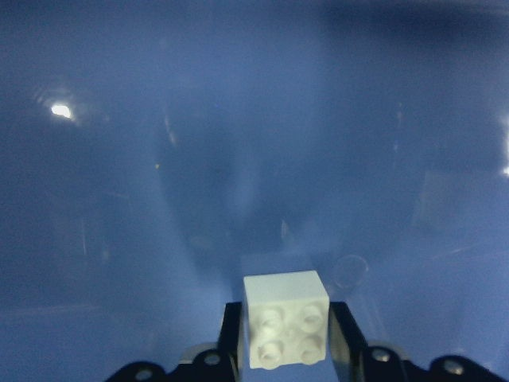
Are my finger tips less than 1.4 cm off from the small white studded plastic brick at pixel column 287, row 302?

nope

